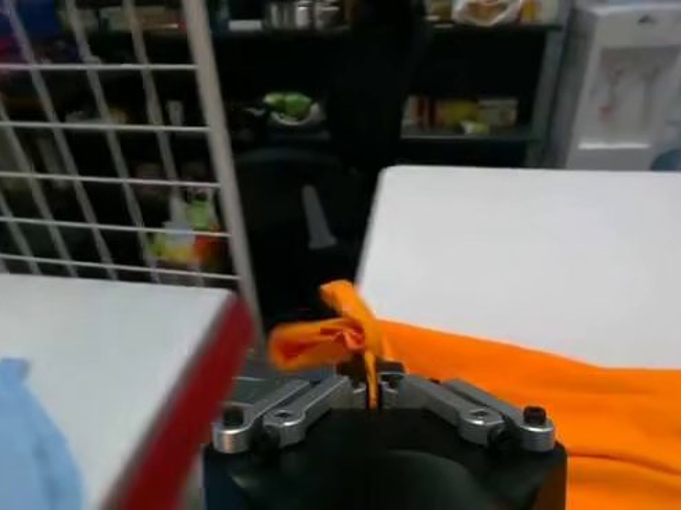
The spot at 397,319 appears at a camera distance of 38.5 centimetres.
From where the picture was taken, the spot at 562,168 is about 164.1 centimetres away.
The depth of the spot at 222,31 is 165.5 centimetres.
